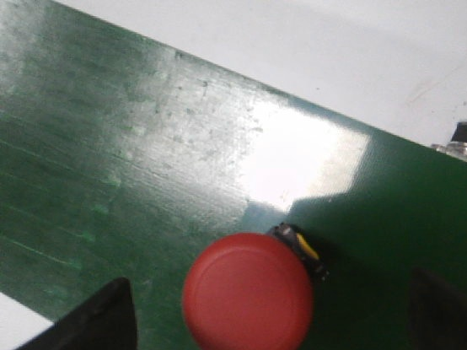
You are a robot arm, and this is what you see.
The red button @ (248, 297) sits 0.9 centimetres from the gripper's fingertips.
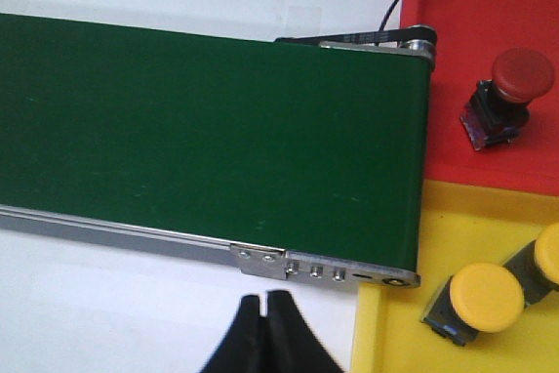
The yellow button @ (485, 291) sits 19.0 centimetres from the gripper's fingertips.
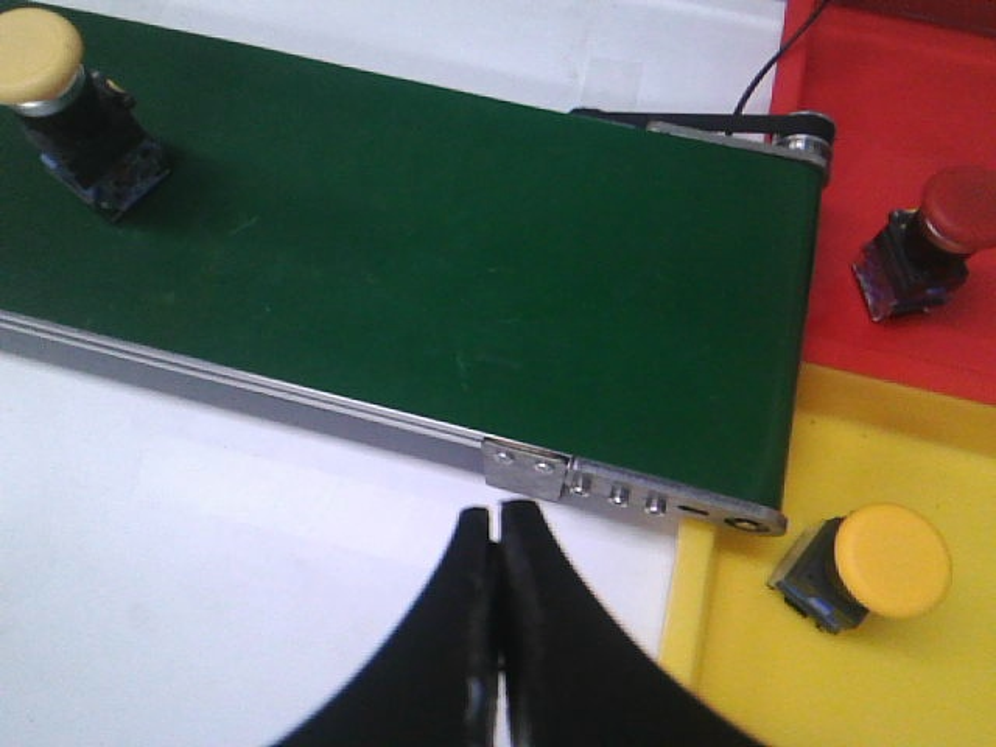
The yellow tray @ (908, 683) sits 27.8 centimetres from the gripper's fingertips.
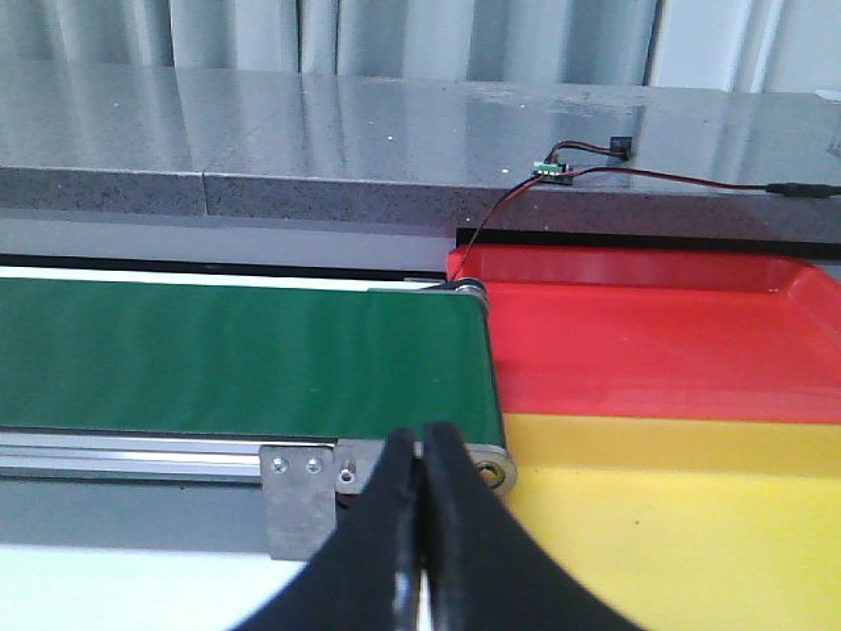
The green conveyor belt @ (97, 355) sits 28.7 centimetres from the gripper's fingertips.
